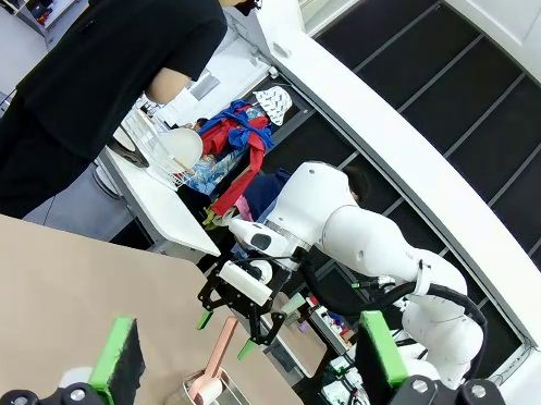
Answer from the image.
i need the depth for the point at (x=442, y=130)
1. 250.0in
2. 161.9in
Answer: 2
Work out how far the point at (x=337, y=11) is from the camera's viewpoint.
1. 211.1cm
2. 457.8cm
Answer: 2
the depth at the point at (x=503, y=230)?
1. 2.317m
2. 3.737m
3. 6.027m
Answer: 2
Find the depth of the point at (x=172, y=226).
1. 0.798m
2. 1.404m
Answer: 2
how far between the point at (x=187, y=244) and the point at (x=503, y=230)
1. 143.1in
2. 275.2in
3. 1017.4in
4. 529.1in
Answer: 1
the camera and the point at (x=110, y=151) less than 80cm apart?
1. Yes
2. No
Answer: 2
